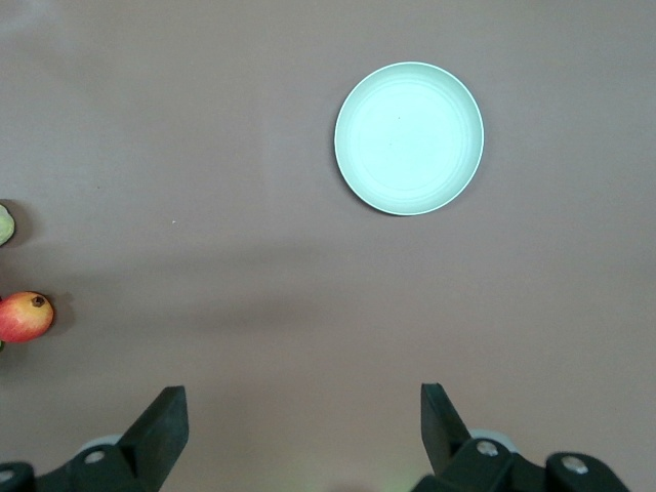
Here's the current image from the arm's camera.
The apple lies, in relation to the green plate at (409,137), on the left side of it in the image.
For the green plate at (409,137) versus the apple in the camera frame, the vertical direction is up.
